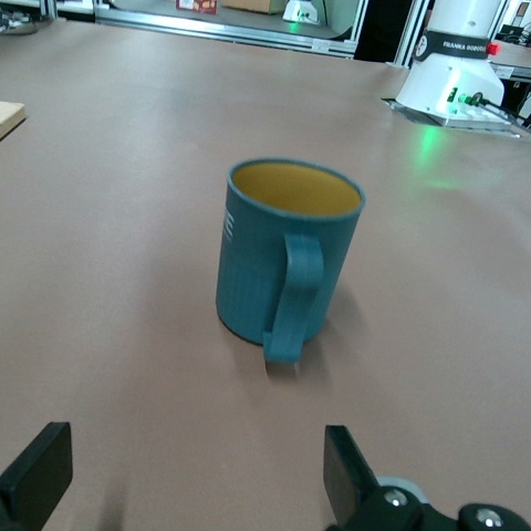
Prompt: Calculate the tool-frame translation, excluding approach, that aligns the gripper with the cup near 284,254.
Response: 4.1 centimetres right, 6.4 centimetres up.

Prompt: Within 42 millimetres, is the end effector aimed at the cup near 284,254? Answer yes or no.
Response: No.

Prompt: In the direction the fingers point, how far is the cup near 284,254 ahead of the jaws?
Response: 6.9 centimetres.

